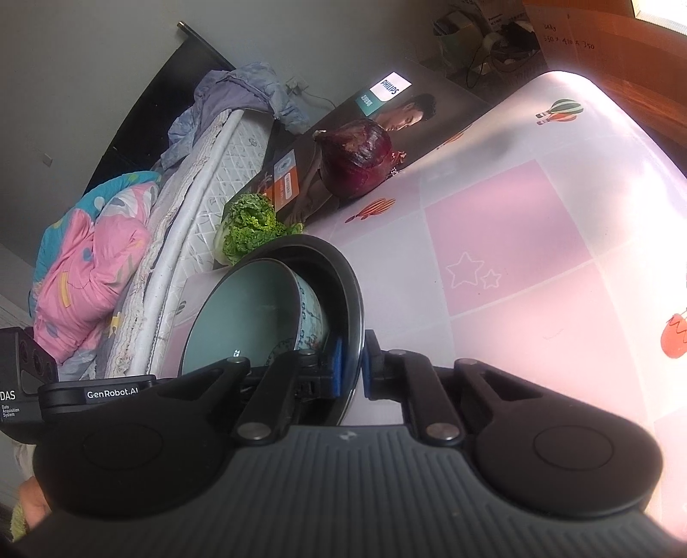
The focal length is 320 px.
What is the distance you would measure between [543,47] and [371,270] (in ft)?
2.559

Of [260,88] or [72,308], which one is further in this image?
[260,88]

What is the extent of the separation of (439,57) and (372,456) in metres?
1.644

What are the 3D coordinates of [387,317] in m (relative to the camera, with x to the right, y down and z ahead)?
(0.028, 0.039, 0.225)

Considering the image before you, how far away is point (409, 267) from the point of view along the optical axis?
0.771ft

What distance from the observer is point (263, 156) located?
121.3 centimetres

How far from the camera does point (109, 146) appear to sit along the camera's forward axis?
1.480 m

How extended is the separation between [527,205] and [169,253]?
2.280 feet

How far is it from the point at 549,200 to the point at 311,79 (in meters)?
1.535

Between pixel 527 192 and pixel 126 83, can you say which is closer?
pixel 527 192

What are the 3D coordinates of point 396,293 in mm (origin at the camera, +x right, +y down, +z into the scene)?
(36, 22, 231)

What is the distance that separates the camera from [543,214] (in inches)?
7.25

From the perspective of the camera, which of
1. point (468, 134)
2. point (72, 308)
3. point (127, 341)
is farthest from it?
point (72, 308)

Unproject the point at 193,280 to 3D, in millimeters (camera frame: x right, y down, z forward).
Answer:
(-290, 32, 561)

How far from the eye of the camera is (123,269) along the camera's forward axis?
66.9 centimetres

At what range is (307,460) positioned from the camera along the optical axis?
4.9 cm

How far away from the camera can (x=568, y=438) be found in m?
0.045

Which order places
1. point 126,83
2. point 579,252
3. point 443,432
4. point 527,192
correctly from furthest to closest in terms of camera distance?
point 126,83, point 527,192, point 579,252, point 443,432

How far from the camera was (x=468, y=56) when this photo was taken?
104.7cm

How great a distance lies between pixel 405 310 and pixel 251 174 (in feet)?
3.329

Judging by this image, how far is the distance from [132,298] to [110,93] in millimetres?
1556

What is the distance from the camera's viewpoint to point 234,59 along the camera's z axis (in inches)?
50.65

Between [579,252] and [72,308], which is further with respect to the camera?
[72,308]
